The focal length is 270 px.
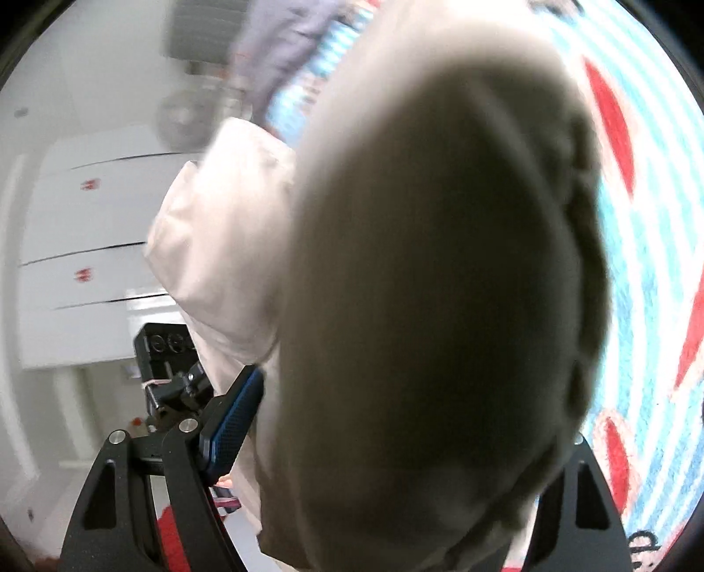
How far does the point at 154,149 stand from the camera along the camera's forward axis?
1.389 metres

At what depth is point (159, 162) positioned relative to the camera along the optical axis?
1.449m

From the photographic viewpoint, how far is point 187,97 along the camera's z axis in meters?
1.149
